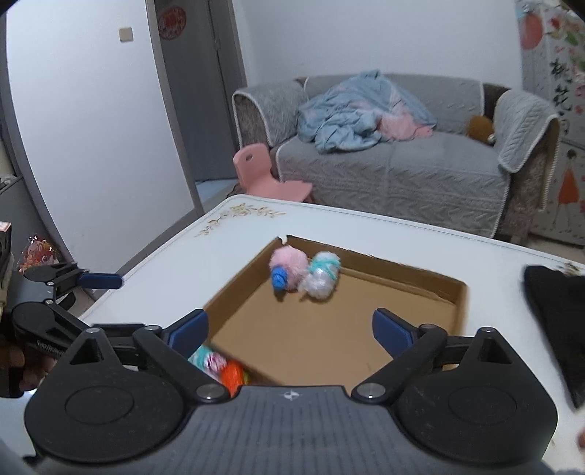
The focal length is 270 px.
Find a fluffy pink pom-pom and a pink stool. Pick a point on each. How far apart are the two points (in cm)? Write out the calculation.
Fluffy pink pom-pom: pixel (289, 258), depth ~ 42.1 cm
Pink stool: pixel (252, 162), depth ~ 127.4 cm
Gap in the image plane ~ 47.3 cm
Depth gap = 127.4 - 42.1 = 85.3 cm
Total distance = sqrt(gap in the image plane**2 + depth gap**2) = sqrt(47.3**2 + 85.3**2) = 97.5 cm
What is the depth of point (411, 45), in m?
1.204
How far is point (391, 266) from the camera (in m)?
0.389
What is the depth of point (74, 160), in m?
0.926
